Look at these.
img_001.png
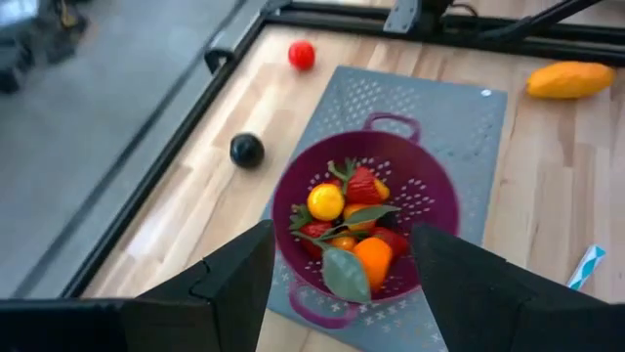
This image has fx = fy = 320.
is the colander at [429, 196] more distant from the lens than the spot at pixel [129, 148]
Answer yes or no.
No.
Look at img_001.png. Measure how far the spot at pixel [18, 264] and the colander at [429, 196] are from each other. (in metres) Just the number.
2.021
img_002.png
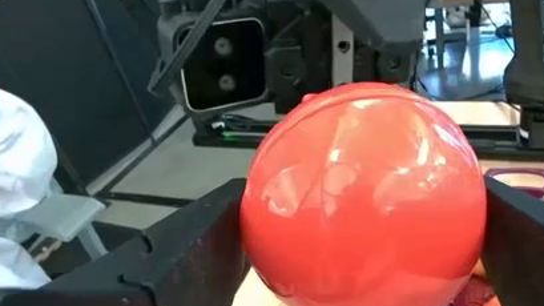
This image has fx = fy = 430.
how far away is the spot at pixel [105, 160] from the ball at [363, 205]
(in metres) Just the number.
2.711
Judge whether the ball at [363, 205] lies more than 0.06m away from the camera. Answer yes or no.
Yes.
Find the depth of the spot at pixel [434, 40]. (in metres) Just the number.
2.677
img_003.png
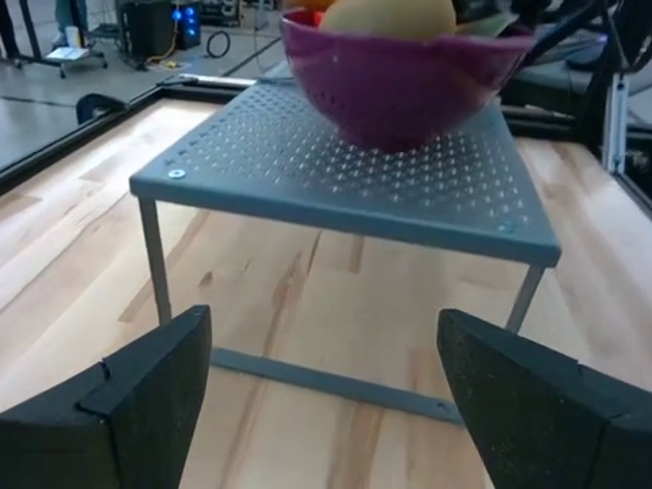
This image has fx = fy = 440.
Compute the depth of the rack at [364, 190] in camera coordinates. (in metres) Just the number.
0.250
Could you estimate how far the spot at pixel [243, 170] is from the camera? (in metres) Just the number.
0.260
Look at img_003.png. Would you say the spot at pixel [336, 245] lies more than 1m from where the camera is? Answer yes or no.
No.
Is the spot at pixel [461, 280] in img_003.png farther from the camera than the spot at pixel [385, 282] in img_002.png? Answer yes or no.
Yes.
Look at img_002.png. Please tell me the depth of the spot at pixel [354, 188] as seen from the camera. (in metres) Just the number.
0.082
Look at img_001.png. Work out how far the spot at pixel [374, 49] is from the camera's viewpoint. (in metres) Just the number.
0.644
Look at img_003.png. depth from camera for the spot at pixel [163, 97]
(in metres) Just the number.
0.818
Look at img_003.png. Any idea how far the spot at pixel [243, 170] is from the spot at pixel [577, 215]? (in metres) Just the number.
0.464
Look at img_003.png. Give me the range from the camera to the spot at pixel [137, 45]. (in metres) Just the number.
3.731
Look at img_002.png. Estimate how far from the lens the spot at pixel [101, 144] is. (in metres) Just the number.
2.595
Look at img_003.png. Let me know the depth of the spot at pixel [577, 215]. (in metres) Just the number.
0.561
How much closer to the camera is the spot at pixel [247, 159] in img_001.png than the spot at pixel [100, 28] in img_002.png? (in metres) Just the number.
1.984
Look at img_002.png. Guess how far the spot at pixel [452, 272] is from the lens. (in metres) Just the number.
0.085
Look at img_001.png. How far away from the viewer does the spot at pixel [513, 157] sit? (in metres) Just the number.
0.481
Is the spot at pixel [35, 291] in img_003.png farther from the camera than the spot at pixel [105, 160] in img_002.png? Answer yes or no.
No.
